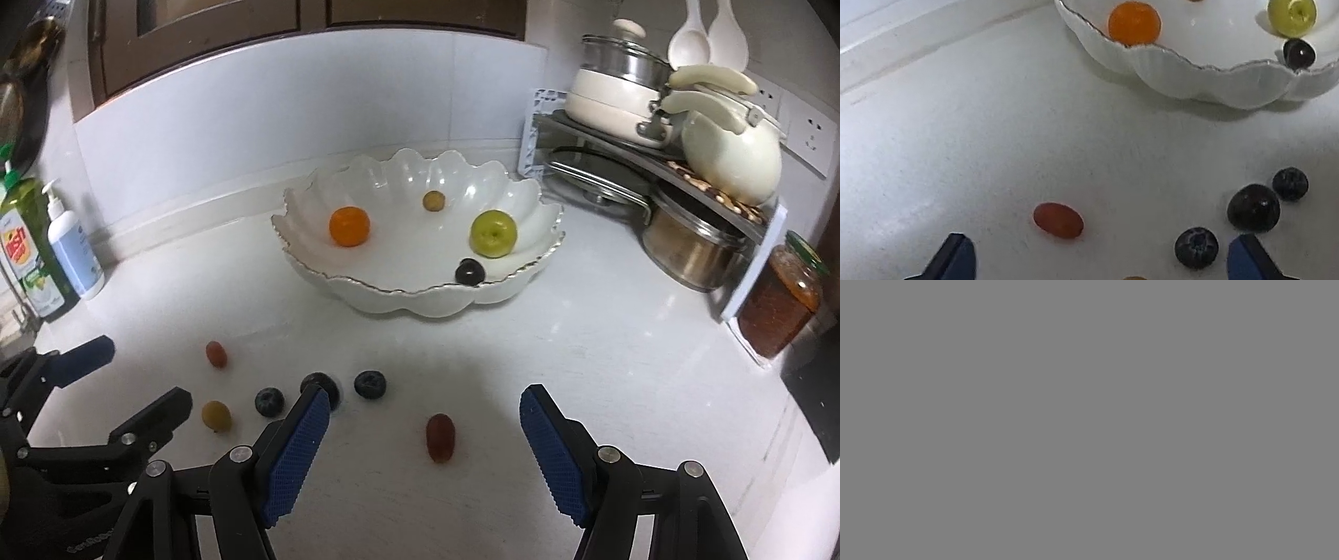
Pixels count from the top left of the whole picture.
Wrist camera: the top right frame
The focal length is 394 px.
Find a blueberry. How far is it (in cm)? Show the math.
Location: (1197, 248)
Edges: (1181, 264), (1212, 232)
Apparent size = √((1212 - 1181)² + (264 - 232)²) = 45 px
Physical size ≈ 2.2 cm
Depth = focal length × physical size / apparent size = 394 × 2.2 / 45 = 19.3 cm
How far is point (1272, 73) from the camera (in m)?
0.203
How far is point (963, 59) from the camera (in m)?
0.360
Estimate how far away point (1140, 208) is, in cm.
22.2
